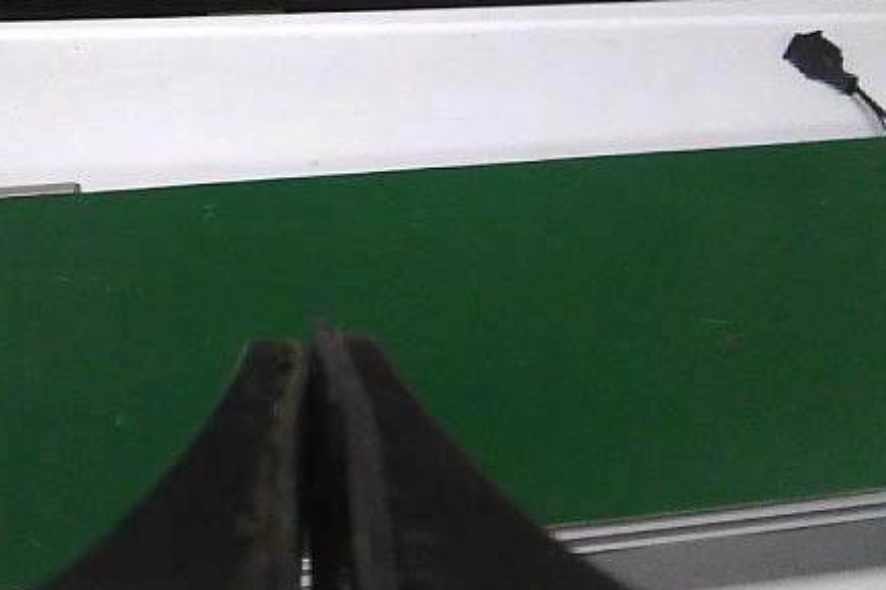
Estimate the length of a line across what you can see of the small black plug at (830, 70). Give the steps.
Real size ≈ 4.3 cm
Edges: (793, 37), (854, 91)
Size in the image = √((854 - 793)² + (91 - 37)²) = 81 px
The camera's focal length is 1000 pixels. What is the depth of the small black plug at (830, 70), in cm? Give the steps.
Depth = focal length · real size / size in the image = 1000 · 4.3 / 81 = 53.1 cm
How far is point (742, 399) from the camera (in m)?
0.34
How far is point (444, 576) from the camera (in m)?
0.07
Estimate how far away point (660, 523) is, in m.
0.31
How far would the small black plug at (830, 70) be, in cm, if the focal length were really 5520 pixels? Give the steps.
Depth = focal length · real size / size in the image = 5520 · 4.3 / 81 = 293.0 cm
